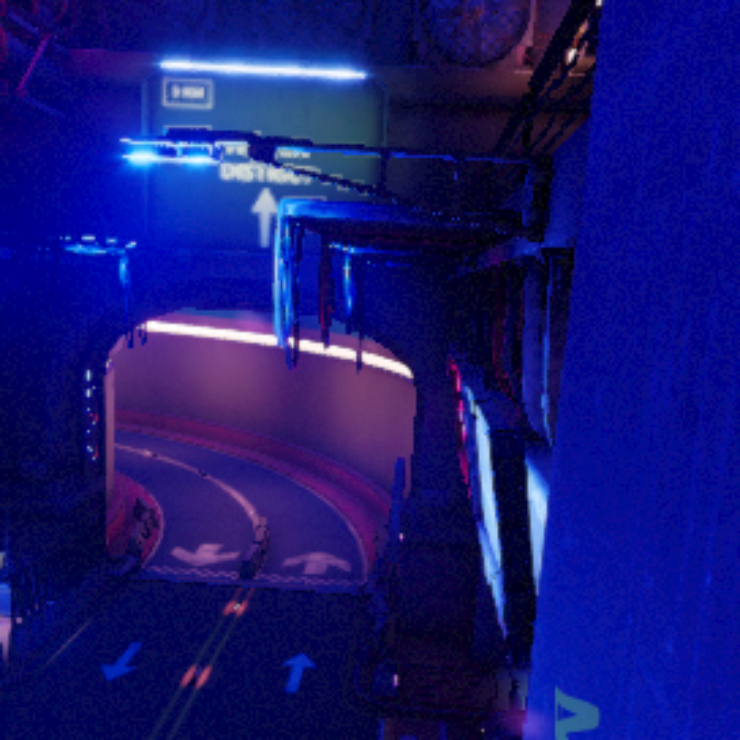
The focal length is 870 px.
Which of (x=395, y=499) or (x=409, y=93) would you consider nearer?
(x=395, y=499)

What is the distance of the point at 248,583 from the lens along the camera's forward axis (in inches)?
1365

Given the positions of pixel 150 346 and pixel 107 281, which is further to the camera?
pixel 150 346

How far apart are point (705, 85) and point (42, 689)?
86.7ft

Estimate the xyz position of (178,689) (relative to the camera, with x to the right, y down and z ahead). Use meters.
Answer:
(-5.79, 9.70, 25.10)

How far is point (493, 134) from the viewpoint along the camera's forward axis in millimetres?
29098

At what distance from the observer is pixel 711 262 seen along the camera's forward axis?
2.54 m

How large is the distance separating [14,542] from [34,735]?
10091mm

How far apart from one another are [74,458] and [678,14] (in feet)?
108

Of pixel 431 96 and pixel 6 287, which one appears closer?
pixel 6 287

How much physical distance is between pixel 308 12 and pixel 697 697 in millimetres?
31829

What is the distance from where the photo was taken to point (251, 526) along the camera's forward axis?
4343cm

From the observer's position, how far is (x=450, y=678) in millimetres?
26500

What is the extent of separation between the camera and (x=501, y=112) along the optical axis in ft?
95.3

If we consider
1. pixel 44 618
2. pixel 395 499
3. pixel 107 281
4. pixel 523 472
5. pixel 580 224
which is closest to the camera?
pixel 580 224

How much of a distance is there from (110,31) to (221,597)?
67.1 ft

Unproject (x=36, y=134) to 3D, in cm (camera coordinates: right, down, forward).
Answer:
(-1089, -743, 2987)

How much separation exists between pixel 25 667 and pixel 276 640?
320 inches

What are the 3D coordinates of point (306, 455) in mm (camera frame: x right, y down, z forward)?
(-4215, 5937, 57126)

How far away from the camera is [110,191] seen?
98.1 feet

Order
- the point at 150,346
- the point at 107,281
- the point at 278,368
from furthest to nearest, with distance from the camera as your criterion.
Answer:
1. the point at 150,346
2. the point at 278,368
3. the point at 107,281

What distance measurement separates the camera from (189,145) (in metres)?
6.83

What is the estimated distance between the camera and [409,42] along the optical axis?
31.3m
